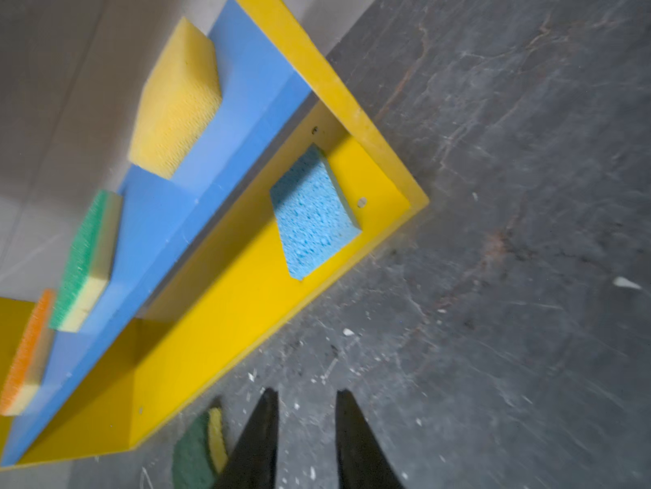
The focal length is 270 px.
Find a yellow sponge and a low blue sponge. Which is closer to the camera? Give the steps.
Yellow sponge: pixel (182, 92), depth ≈ 15.9 cm
Low blue sponge: pixel (314, 216), depth ≈ 25.6 cm
Compare the depths: 15.9 < 25.6
Closer to the camera: yellow sponge
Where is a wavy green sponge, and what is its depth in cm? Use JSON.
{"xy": [89, 263], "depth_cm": 22.4}
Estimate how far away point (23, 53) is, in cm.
33.1
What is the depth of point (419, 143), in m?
0.237
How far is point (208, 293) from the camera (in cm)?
36.9
